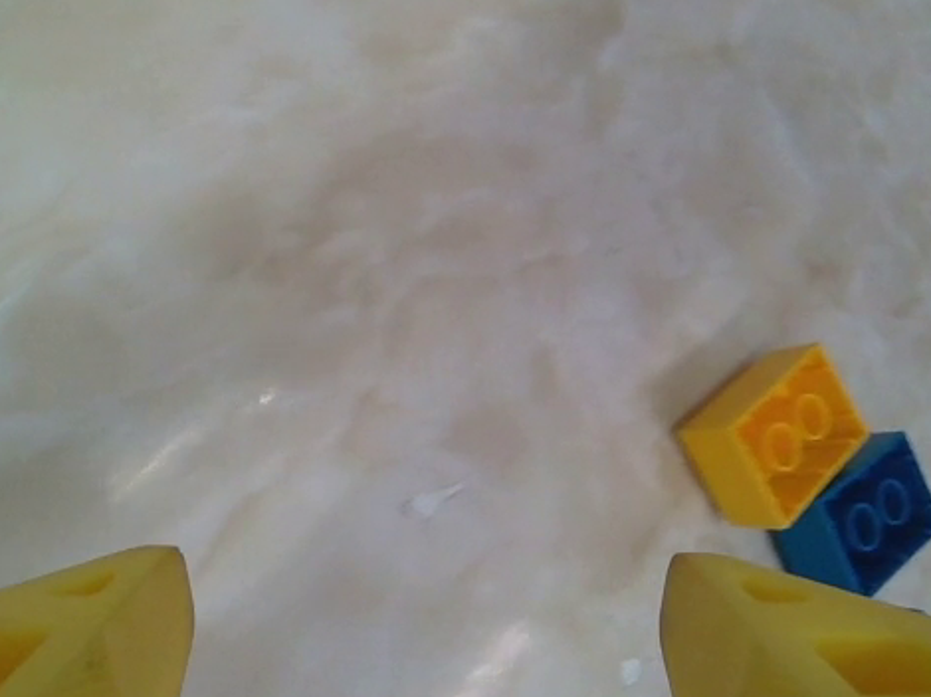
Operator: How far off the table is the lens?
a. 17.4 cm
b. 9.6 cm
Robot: a.
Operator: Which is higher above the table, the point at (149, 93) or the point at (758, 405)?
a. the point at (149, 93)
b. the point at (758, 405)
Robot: b.
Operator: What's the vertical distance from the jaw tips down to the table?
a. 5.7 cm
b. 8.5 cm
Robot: b.
